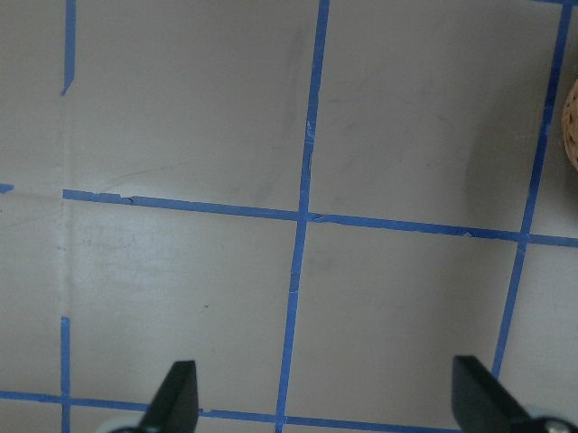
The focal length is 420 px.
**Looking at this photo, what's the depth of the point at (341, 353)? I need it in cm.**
It's roughly 46.5 cm from the lens.

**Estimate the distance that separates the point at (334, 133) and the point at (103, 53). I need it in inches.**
roughly 9.4 in

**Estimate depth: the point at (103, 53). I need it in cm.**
The point at (103, 53) sits about 40.7 cm away.

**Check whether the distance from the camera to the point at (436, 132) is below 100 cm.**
Yes

